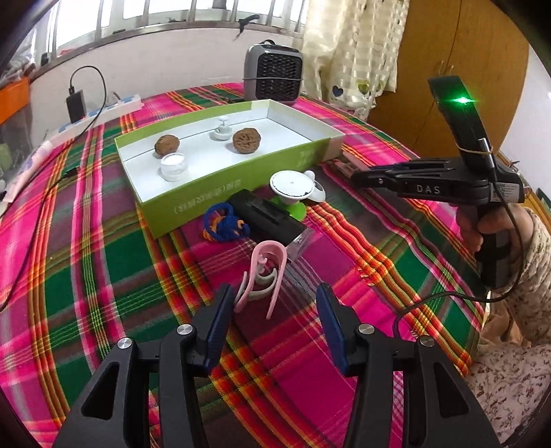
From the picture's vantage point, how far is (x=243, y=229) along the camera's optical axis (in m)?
0.146

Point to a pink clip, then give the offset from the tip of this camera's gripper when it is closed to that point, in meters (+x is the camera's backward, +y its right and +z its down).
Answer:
(266, 272), offset (-0.002, -0.006, -0.011)

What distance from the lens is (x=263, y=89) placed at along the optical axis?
1.047 ft

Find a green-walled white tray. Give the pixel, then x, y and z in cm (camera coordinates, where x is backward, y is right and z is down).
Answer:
(240, 172), at (-15.9, -2.7, -4.8)

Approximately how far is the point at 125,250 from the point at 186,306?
0.069m

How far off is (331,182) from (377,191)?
0.061 metres

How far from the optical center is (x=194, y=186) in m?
0.136

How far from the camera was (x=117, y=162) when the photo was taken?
197 millimetres

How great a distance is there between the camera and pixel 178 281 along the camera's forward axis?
126 mm

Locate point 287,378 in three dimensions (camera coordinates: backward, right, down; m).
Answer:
(-0.098, 0.006, 0.080)

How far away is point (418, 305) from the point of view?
137 mm

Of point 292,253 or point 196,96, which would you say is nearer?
point 292,253

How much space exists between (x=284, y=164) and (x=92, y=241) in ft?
0.620

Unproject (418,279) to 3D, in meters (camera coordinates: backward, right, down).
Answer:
(-0.154, 0.127, 0.040)

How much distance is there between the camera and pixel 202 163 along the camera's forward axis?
208 mm

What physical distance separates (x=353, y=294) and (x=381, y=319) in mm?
29

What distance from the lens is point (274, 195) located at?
0.190m

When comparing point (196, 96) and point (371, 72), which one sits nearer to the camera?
point (196, 96)

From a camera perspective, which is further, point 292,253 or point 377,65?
point 377,65

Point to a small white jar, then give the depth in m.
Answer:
(173, 167), 0.175 m
